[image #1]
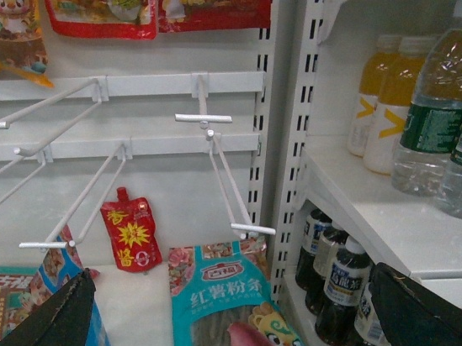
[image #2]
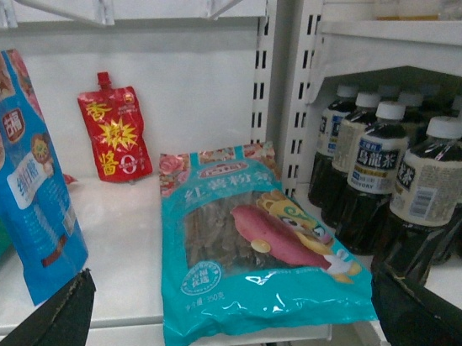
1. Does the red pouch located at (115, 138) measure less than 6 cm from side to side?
no
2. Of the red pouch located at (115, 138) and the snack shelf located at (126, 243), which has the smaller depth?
the snack shelf
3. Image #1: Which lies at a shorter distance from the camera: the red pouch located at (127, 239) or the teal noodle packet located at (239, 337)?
the teal noodle packet
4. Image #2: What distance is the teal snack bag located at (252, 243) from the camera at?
34.7 cm
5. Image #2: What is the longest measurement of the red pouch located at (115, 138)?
17.7 cm
